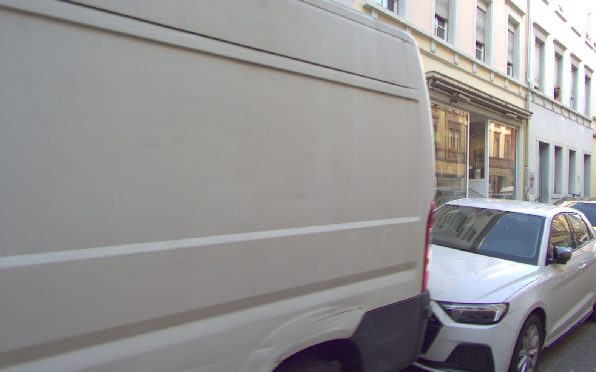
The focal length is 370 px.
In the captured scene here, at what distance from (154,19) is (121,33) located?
0.42 feet

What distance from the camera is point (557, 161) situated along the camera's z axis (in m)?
15.2

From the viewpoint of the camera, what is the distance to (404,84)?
1.92m

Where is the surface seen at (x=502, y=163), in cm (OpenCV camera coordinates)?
(750, -81, 1331)

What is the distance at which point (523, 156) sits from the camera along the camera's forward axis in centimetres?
1251

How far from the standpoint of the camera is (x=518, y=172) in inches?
488

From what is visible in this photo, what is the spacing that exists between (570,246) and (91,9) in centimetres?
442

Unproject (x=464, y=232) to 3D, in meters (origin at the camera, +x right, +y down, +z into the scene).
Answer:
(1.77, 0.47, 3.86)

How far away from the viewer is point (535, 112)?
1308 centimetres

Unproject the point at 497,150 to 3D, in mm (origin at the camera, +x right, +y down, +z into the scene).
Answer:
(7369, -1255, 13426)

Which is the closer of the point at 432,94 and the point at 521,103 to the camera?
the point at 432,94

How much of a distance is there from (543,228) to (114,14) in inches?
154

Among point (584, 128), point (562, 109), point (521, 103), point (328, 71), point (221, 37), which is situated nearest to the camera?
point (221, 37)

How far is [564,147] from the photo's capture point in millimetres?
15115

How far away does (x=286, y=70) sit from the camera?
1.43m

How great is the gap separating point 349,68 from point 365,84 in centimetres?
11

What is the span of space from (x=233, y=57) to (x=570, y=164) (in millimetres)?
18561

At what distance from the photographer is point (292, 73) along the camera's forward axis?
146 centimetres

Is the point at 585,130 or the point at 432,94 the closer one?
the point at 432,94

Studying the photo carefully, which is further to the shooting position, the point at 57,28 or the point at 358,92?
the point at 358,92

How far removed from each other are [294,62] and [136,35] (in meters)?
0.53

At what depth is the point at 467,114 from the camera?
34.0 feet

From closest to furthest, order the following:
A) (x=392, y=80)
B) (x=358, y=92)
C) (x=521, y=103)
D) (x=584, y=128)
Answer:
(x=392, y=80) < (x=358, y=92) < (x=521, y=103) < (x=584, y=128)
